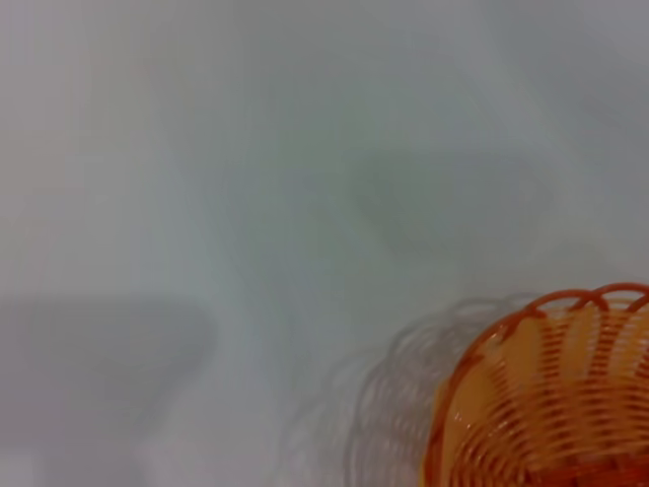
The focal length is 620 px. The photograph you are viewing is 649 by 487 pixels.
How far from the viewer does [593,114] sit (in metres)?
0.345

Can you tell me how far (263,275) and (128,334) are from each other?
55 millimetres

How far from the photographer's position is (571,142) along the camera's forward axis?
1.084 ft

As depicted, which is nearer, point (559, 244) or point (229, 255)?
point (229, 255)

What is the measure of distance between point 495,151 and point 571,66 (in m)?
0.090

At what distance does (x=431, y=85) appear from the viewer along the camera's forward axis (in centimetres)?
31.5

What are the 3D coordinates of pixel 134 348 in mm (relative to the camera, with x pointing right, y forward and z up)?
(-65, 220, -36)

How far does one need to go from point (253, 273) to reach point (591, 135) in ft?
0.689

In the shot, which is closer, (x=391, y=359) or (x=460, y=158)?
(x=391, y=359)

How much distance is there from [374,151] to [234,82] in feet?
0.232

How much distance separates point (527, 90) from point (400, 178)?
0.345 feet

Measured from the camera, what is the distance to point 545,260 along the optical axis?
292mm

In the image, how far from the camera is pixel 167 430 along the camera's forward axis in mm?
213

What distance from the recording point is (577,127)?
337mm

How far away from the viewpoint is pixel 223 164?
0.852 ft

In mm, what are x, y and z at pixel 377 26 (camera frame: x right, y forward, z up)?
(31, 321, 113)

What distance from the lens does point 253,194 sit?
25.8cm

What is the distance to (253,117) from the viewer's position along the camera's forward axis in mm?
274

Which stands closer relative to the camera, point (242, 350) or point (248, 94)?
point (242, 350)

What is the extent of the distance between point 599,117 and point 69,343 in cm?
29.4

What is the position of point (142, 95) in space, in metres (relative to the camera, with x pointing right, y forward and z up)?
(-0.073, 0.260, 0.063)
